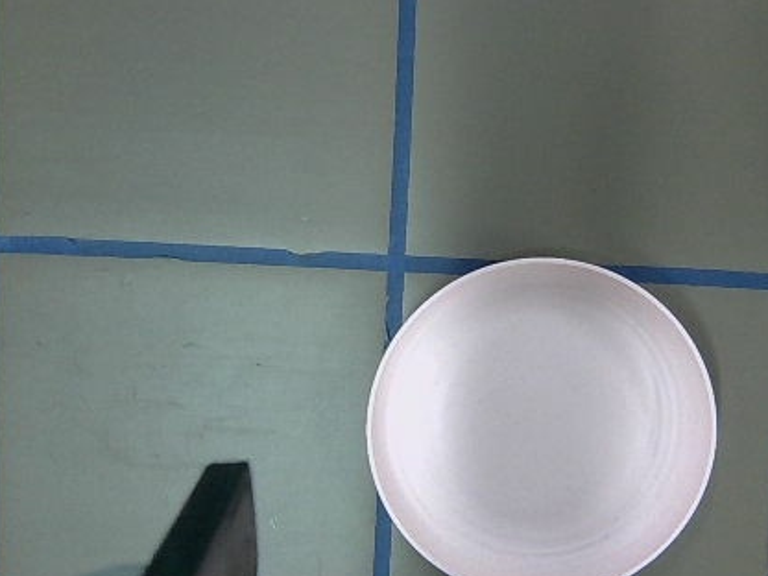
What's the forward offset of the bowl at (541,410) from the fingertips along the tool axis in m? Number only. 0.334
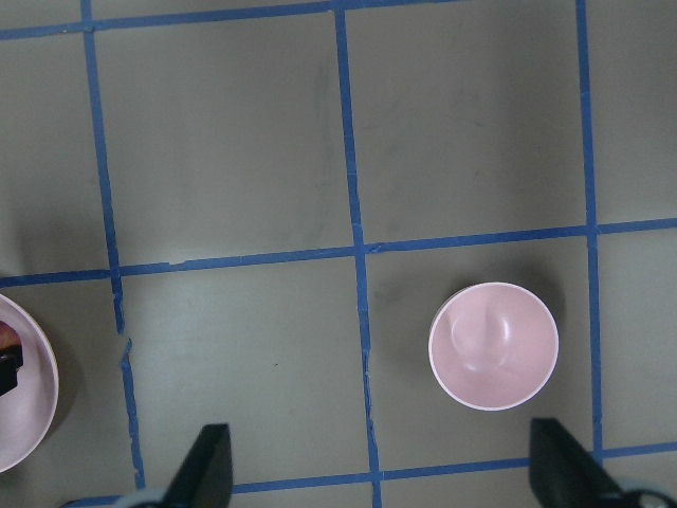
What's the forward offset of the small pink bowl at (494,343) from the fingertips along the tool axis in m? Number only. 0.337
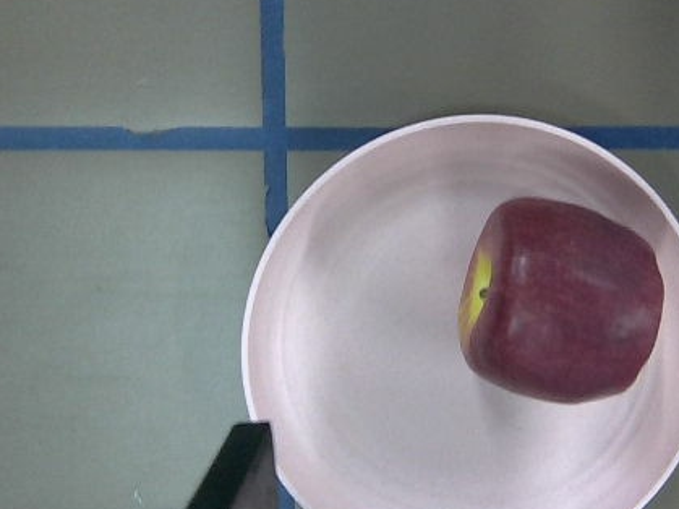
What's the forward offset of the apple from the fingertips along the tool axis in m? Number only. 0.102
